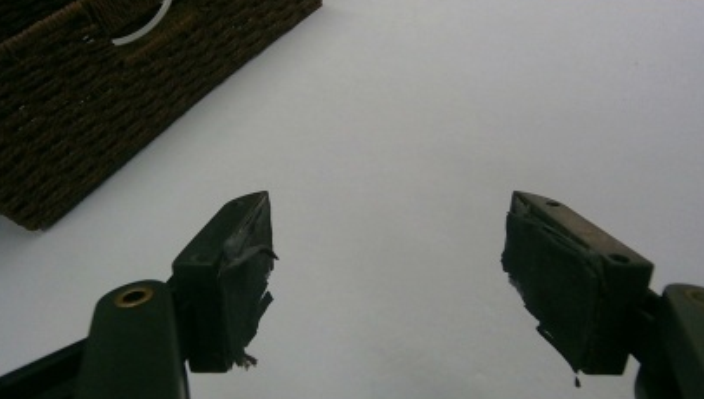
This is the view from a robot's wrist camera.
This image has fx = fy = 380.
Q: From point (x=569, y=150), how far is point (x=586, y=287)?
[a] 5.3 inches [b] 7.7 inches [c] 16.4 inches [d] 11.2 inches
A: [b] 7.7 inches
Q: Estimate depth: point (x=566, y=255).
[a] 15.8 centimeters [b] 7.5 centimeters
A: [b] 7.5 centimeters
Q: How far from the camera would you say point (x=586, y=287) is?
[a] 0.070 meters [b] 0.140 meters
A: [a] 0.070 meters
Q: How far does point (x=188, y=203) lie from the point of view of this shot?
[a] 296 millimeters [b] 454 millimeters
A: [a] 296 millimeters
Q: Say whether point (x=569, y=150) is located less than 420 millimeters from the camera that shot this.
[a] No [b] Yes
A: [b] Yes
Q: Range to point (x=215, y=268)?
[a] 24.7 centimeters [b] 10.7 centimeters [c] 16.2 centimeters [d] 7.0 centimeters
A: [d] 7.0 centimeters
